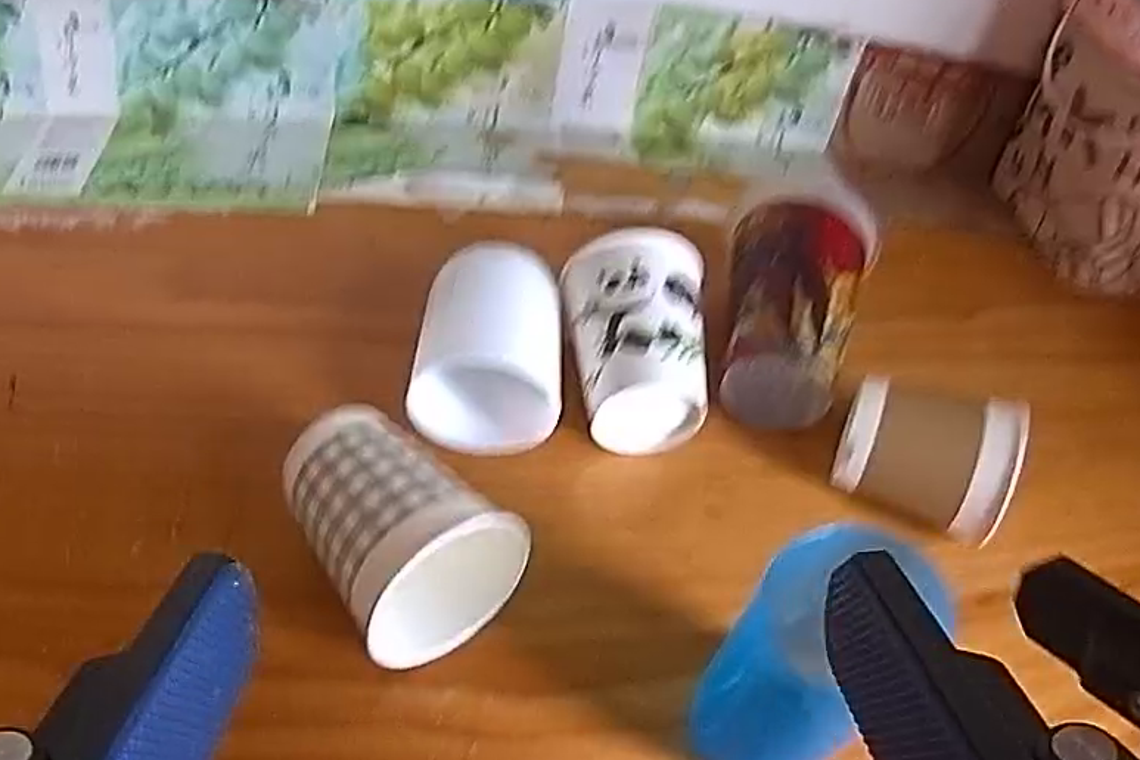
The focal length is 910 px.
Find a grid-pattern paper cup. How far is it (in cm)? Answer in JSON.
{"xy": [398, 527], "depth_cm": 30.1}
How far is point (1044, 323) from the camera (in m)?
0.543
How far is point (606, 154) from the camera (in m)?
0.608
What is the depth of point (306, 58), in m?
0.567
